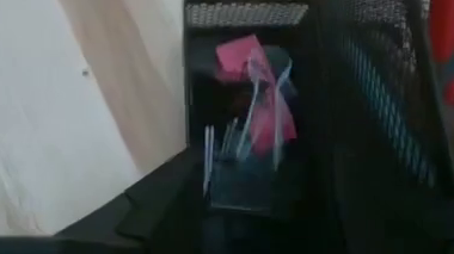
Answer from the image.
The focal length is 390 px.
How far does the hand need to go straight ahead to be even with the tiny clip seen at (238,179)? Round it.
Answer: 4 cm.
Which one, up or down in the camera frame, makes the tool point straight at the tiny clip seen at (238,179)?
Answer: Down.
